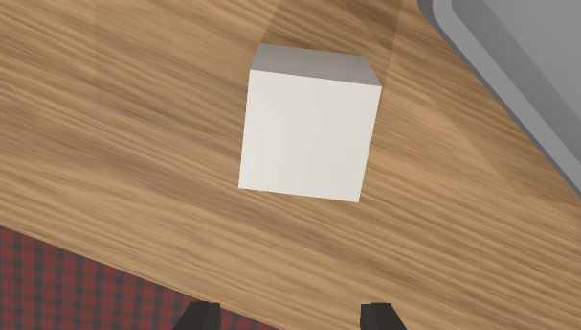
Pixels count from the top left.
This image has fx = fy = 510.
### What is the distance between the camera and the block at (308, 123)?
7.9 inches

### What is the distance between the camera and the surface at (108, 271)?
11.7 inches

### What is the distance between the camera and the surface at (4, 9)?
9.2 inches

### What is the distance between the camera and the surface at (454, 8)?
9.0 inches

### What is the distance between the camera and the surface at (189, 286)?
11.8 inches

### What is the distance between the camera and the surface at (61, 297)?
12.0 inches

